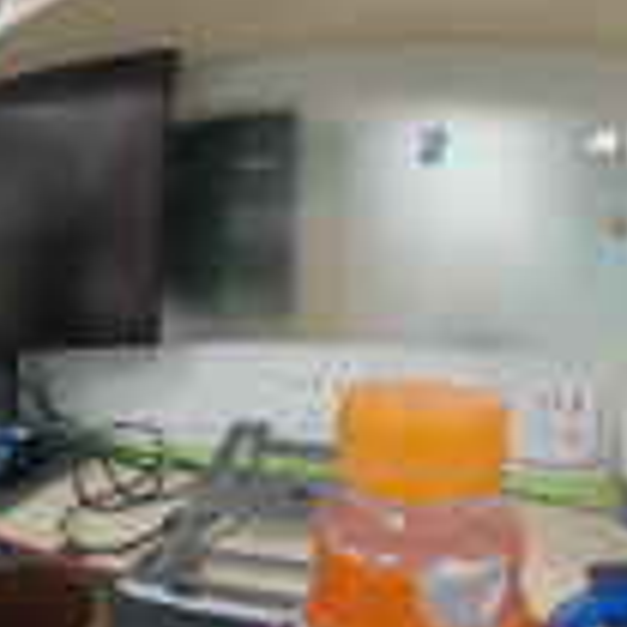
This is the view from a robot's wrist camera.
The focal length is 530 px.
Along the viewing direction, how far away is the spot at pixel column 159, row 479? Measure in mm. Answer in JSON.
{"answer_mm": 523}
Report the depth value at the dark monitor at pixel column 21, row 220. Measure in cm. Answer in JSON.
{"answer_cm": 51.5}
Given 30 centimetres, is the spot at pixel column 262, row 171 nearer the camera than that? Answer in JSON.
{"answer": false}
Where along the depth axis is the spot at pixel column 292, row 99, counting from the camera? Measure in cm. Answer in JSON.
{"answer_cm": 54.1}
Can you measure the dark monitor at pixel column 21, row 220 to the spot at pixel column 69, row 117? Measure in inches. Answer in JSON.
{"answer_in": 4.8}
